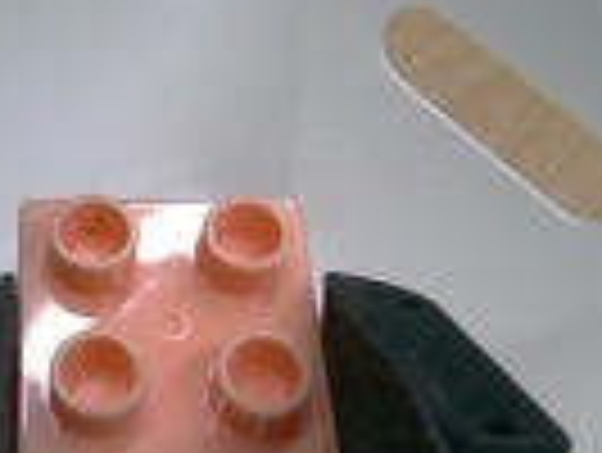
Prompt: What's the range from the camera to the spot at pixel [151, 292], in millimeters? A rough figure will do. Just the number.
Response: 109

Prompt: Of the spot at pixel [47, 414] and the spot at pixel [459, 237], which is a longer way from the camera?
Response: spot at pixel [459, 237]

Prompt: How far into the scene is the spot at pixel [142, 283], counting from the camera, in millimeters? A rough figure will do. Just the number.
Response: 110

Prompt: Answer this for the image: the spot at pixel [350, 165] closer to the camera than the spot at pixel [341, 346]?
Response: no

